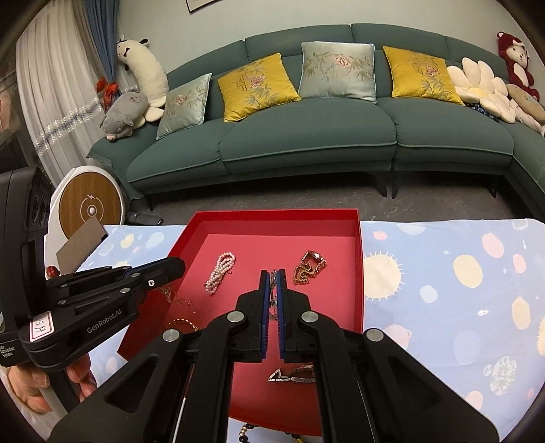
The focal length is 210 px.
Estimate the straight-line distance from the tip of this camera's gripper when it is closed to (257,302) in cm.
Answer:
3.7

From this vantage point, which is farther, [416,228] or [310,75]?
[310,75]

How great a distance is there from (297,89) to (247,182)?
2.036 feet

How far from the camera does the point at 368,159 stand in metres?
0.706

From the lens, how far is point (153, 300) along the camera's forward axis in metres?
0.222

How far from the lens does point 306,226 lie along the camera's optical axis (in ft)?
0.910

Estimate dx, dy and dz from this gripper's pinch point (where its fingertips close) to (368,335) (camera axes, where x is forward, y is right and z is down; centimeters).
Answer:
(-6.5, 3.5, 0.6)

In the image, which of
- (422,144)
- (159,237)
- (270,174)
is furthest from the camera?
(270,174)

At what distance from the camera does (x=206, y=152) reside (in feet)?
2.769

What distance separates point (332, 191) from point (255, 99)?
61.6 centimetres

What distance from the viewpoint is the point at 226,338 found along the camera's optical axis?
0.065 metres

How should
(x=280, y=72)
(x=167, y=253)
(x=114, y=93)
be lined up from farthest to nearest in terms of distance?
(x=114, y=93), (x=280, y=72), (x=167, y=253)

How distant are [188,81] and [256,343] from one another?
5.602ft

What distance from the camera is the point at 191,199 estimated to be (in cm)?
126.2

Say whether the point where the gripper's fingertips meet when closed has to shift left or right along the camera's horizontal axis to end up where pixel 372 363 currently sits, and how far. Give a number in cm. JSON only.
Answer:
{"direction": "right", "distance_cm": 3.2}

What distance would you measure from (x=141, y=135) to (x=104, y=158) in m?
0.303

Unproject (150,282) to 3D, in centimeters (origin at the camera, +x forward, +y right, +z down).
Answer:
(13.2, -9.0, 4.5)

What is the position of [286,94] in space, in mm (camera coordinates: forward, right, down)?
(944, 71, -655)

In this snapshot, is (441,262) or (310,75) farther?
(310,75)

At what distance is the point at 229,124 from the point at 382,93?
0.820 meters

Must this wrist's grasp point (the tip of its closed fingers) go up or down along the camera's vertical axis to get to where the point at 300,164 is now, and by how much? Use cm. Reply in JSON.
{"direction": "up", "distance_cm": 25.1}

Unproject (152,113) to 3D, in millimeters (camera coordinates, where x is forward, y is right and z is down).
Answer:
(1166, -849, -764)

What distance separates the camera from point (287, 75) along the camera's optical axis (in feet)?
3.251

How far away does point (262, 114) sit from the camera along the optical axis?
89.2 centimetres

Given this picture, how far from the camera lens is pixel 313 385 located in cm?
14.7

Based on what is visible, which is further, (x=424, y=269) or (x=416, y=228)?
(x=416, y=228)

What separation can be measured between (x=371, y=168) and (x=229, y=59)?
3.822 ft
